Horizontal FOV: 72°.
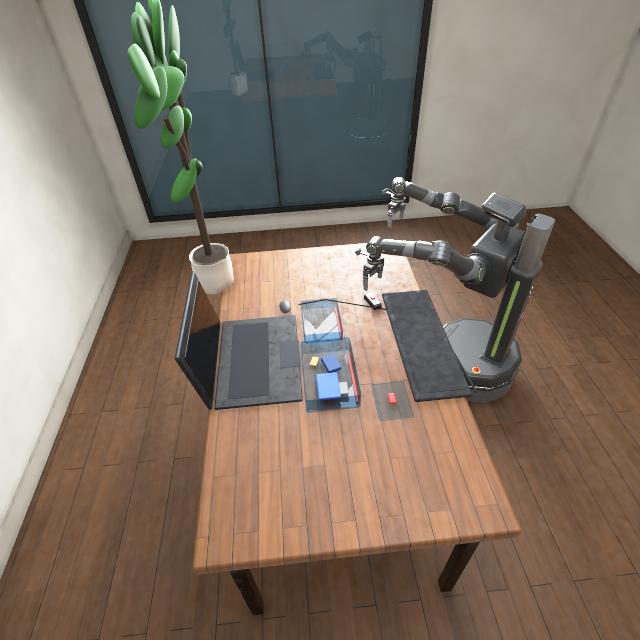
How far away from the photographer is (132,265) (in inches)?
151.28

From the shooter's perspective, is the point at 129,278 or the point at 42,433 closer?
the point at 42,433

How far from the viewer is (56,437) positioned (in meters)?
2.60

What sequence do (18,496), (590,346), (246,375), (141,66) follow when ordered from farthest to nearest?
1. (590,346)
2. (18,496)
3. (246,375)
4. (141,66)

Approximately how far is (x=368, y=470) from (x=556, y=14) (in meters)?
3.59

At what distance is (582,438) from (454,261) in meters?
1.43

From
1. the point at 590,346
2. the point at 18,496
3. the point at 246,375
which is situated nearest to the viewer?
the point at 246,375

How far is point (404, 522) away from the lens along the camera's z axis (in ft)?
4.67

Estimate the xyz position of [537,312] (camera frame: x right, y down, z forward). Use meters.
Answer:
(1.618, -0.056, 3.242)

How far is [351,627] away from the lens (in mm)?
1865

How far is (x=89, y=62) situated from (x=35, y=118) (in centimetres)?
72.0

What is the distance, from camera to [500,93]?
11.624ft

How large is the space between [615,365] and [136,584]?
120.12 inches

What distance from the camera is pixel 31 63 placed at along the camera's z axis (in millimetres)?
2733

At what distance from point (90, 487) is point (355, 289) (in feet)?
5.86

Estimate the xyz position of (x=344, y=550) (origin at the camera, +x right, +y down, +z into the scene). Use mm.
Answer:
(77, 724, 1368)

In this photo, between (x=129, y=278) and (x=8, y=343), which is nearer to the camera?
(x=8, y=343)

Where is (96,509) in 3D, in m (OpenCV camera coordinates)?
(-1.165, 0.988, 2.272)

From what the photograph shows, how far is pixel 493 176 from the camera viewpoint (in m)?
4.04

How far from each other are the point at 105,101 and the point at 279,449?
121.73 inches

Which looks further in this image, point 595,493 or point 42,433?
point 42,433

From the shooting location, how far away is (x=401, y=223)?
4.20 metres

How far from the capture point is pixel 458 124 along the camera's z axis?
3.68 meters
